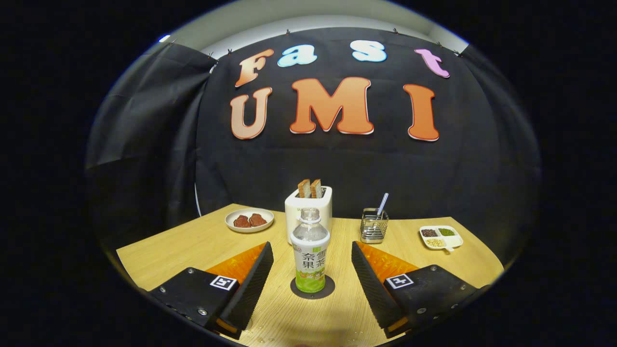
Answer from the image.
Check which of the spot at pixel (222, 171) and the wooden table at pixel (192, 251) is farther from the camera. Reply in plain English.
The spot at pixel (222, 171) is further away.
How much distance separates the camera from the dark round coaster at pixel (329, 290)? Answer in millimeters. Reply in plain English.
Close to 232mm.
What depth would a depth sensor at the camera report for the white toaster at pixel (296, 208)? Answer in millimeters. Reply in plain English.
Maybe 397mm.
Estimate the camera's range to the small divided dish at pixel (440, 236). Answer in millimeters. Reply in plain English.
That's 350mm.
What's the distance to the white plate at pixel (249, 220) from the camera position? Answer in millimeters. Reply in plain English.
It's 559mm away.
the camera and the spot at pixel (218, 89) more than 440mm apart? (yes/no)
Yes
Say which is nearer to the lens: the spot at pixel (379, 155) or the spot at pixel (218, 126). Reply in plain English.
The spot at pixel (379, 155), it seems.
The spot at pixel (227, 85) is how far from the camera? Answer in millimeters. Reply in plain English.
818mm.
